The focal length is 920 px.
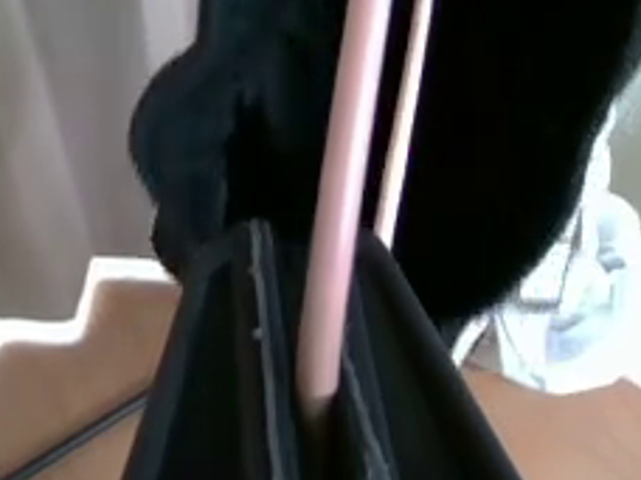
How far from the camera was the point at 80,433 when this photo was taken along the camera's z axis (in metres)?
1.291

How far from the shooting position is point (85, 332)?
140.8 cm

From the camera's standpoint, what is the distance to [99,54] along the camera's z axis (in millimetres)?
1092

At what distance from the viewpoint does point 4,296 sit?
127.5 centimetres

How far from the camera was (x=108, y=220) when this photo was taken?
131.9 cm

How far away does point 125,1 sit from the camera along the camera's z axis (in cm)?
106.3

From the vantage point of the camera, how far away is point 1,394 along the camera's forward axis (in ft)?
4.370

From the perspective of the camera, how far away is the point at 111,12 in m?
1.057

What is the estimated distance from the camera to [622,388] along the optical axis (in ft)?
4.591
